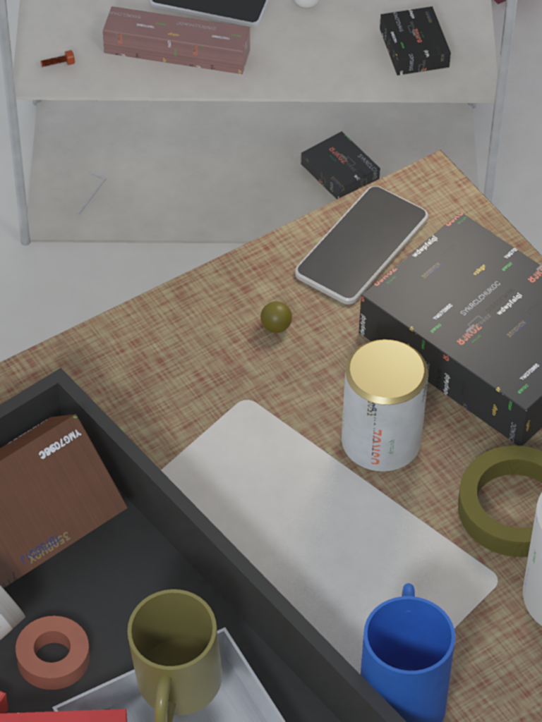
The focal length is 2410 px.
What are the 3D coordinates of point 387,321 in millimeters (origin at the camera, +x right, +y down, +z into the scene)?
(110, -37, 2276)

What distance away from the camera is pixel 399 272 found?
2.298m

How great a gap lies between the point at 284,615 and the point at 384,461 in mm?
229

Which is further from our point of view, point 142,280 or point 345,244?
point 142,280

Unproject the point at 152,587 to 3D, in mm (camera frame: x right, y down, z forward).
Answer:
(-105, 201, 2137)

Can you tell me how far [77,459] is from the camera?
6.944ft

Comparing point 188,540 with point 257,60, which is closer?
point 188,540

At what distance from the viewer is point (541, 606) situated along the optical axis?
6.871 ft

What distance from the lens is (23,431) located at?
2202mm

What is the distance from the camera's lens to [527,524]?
7.179 ft

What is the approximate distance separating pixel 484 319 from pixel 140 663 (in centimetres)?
52.0

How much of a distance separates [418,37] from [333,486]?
3.596 feet

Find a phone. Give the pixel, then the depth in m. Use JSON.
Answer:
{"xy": [361, 245], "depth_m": 2.386}

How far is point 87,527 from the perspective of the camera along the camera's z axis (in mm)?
2116

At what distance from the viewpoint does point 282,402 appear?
2272 mm

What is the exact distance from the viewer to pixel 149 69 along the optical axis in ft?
10.351

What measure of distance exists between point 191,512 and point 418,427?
0.234 meters

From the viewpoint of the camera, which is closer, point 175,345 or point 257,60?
point 175,345
